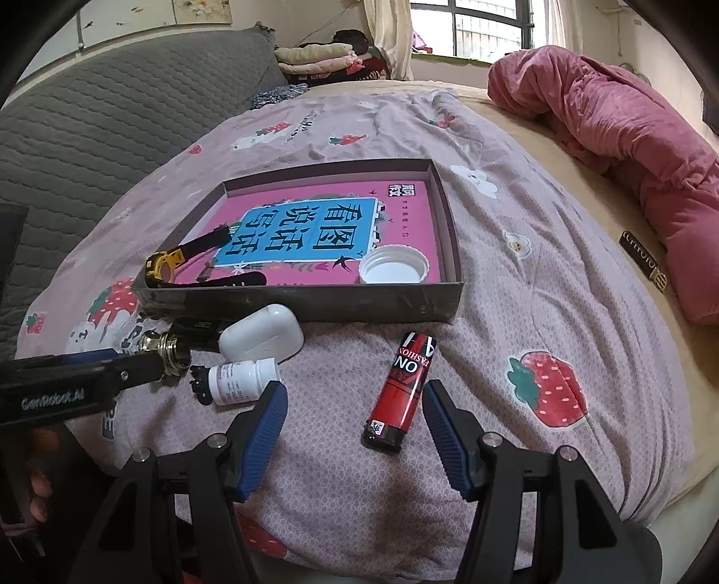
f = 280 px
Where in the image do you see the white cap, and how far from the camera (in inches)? x=393, y=270, 7.8 in
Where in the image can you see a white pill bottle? x=243, y=380
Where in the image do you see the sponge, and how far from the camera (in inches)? This photo doesn't show any sponge.
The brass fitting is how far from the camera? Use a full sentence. Seen from the camera, the brass fitting lies at a depth of 6.8 in.
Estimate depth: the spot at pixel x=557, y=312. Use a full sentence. From the look of it, the spot at pixel x=557, y=312 is 7.4 in from the camera.
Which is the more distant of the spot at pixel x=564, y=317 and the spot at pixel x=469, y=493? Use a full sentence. From the camera's viewpoint, the farther of the spot at pixel x=564, y=317 and the spot at pixel x=469, y=493 is the spot at pixel x=564, y=317.
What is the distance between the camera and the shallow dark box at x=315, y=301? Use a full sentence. Along the camera's viewing axis, the shallow dark box at x=315, y=301 is 7.2 in out.
